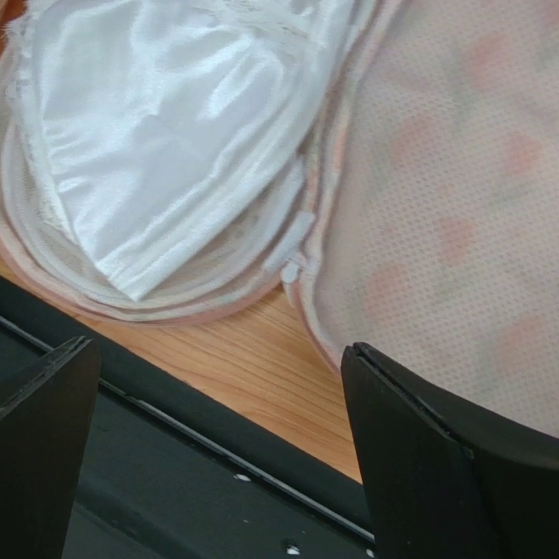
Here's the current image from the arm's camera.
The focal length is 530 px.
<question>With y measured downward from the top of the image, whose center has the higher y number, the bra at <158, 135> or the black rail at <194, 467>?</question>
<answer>The black rail.</answer>
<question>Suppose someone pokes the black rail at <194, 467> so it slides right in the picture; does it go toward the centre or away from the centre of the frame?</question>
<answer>Toward the centre.</answer>
